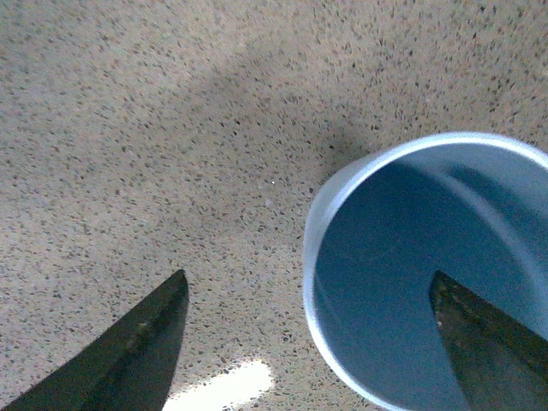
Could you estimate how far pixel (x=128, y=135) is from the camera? About 7.4 inches from the camera.
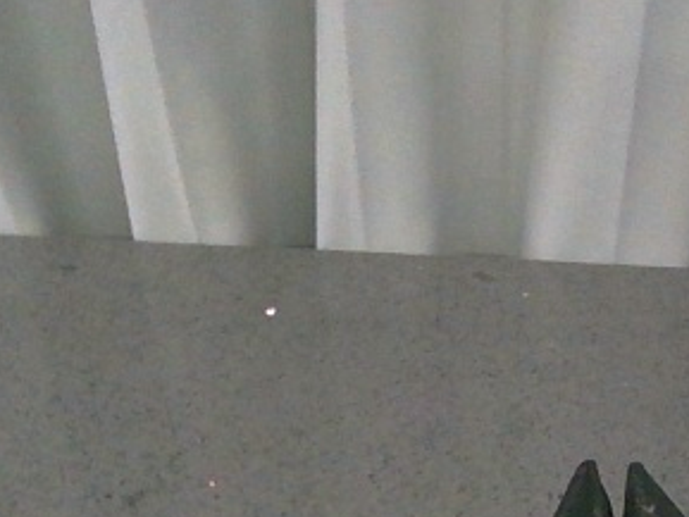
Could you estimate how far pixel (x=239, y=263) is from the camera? About 27.6 inches from the camera.
